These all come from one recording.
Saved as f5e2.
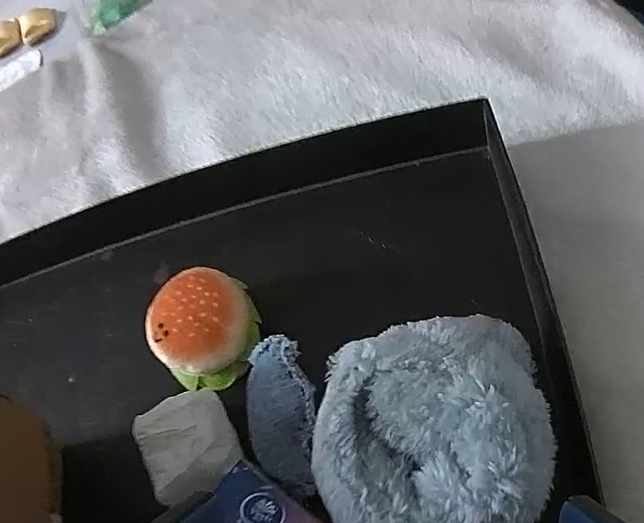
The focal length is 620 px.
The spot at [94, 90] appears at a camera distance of 47.9 centimetres.
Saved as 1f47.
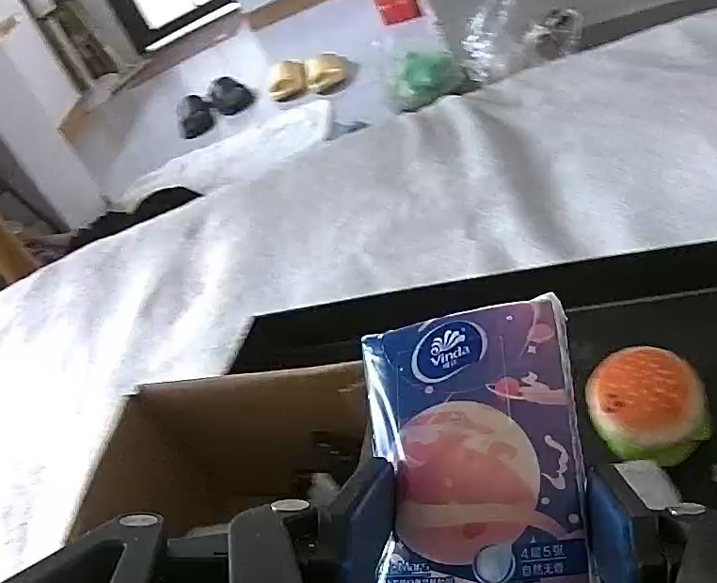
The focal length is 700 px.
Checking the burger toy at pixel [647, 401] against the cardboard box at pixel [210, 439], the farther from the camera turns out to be the cardboard box.
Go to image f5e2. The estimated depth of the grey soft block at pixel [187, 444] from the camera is 24.0 centimetres.
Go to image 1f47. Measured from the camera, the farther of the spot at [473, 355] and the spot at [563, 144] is the spot at [563, 144].
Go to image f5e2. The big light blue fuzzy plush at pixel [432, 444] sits 17.8 centimetres from the camera.
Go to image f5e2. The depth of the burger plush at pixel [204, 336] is 26.2 centimetres.
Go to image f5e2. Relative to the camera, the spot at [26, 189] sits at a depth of 44.3 centimetres.
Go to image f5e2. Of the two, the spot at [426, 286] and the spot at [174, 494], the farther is the spot at [426, 286].
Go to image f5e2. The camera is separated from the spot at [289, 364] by 22.1 centimetres.
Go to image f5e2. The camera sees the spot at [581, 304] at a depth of 24.6 centimetres.
